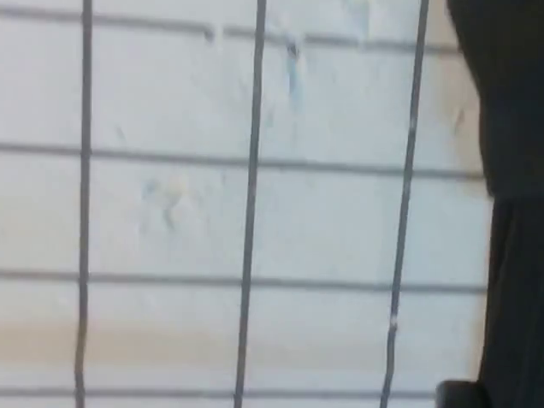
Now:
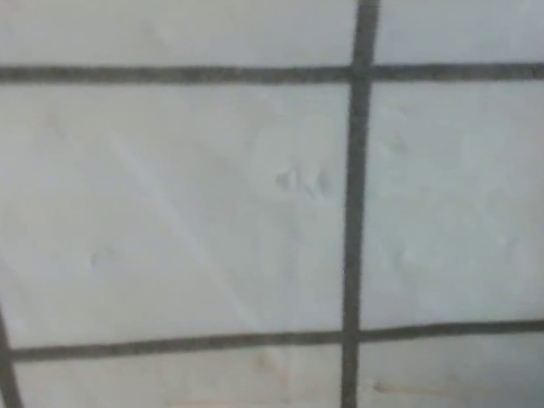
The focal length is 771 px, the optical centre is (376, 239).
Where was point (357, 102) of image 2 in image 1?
out of view
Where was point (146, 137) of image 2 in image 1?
out of view
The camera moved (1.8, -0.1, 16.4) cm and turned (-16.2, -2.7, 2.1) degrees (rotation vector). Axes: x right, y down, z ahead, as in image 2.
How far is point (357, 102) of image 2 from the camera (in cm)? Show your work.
Same point in image 1: out of view, so can't triangulate
Estimated depth ≈ 9.4 cm
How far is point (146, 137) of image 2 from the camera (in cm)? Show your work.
Same point in image 1: out of view, so can't triangulate
Estimated depth ≈ 9.3 cm
